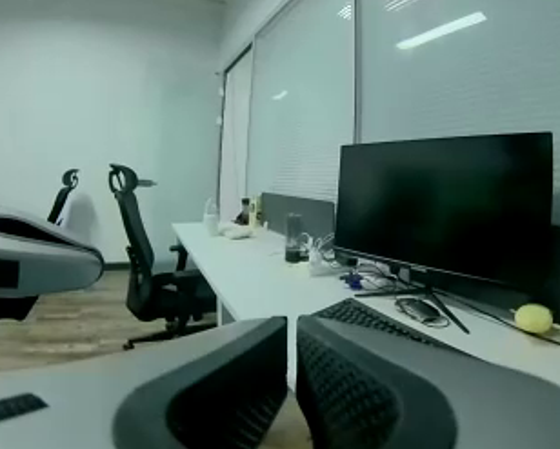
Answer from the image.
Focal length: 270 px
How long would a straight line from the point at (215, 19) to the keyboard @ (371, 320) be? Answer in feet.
12.3 ft
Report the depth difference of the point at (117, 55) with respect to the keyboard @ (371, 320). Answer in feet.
6.1 ft
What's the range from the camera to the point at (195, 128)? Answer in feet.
9.9 ft
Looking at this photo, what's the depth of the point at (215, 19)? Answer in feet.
9.4 ft
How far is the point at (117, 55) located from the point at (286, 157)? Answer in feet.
8.0 ft
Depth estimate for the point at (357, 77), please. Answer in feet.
3.7 ft
